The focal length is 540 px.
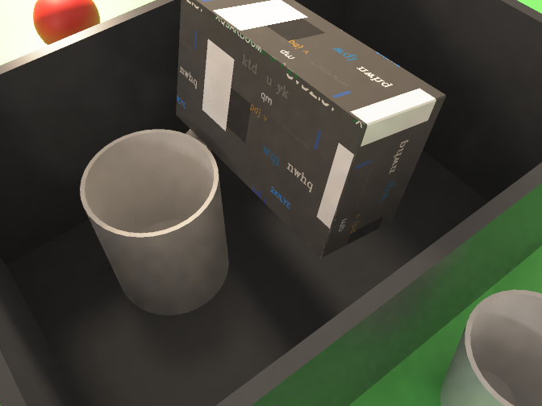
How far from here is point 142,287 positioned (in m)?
0.375

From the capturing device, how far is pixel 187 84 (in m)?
0.376

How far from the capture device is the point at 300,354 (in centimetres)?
22.0

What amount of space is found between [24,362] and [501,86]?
1.194ft

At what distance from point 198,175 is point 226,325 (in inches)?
4.54

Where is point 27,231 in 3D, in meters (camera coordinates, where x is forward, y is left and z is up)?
(0.425, 0.196, -0.023)

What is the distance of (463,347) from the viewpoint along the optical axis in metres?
0.304

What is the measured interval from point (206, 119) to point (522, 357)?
26.2 centimetres

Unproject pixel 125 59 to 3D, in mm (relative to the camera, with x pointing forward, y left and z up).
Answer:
(375, 103, 102)

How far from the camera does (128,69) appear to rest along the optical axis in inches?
15.08

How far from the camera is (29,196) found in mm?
402

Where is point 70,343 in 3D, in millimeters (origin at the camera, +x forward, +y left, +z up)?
(395, 150, -105)

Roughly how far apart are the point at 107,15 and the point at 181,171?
341 mm

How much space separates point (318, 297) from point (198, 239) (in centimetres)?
12.2

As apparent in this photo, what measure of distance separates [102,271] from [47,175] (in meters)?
0.089

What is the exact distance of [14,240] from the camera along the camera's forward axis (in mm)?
422

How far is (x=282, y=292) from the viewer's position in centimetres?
42.2

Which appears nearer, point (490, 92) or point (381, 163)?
point (381, 163)

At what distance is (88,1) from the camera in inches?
22.41

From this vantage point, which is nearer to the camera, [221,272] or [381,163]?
[381,163]
